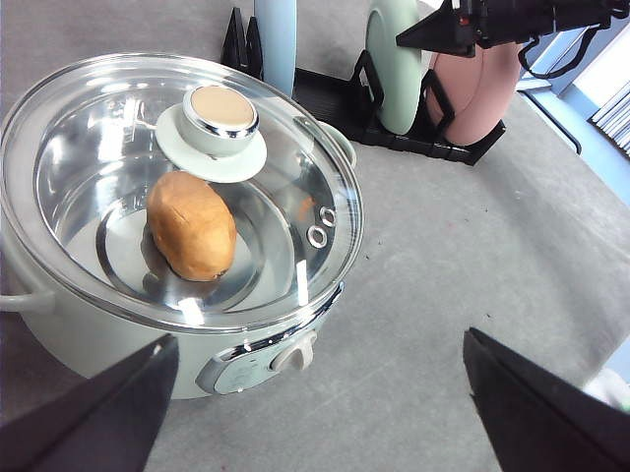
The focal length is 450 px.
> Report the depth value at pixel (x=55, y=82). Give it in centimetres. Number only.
30.4
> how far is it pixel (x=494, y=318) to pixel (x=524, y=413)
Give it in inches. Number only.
19.0
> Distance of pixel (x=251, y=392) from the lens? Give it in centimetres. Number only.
37.8
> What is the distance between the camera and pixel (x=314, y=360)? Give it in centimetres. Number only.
41.9
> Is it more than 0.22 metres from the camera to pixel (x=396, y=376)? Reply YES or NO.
YES
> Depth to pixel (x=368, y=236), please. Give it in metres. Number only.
0.543
